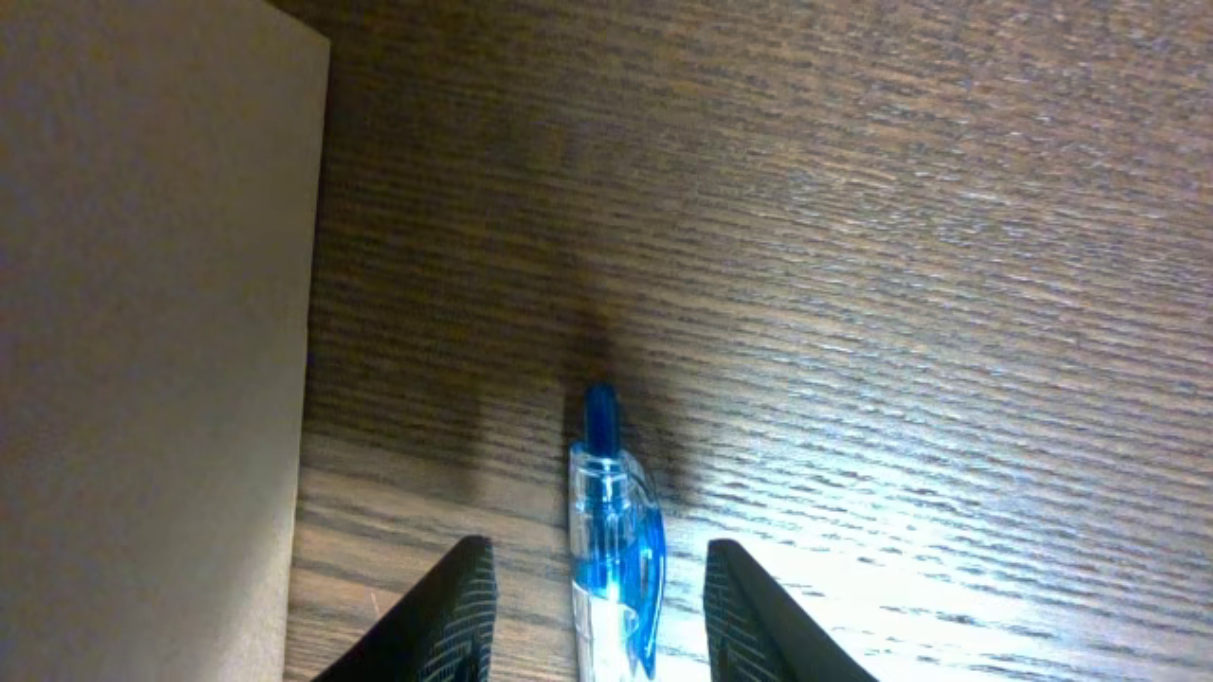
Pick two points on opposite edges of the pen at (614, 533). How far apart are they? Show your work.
Real size ≈ 1.6 cm
Edge pixels: (571, 533), (664, 533)
Size in the image = 664 - 571 = 93 px
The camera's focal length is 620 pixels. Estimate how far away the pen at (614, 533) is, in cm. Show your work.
Depth = focal length · real size / size in the image = 620 · 1.6 / 93 = 10.7 cm
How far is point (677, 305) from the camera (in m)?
0.101
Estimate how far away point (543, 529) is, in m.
0.110
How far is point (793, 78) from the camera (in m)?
0.093
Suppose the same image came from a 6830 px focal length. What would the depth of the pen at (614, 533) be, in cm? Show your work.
Depth = focal length · real size / size in the image = 6830 · 1.6 / 93 = 117.5 cm
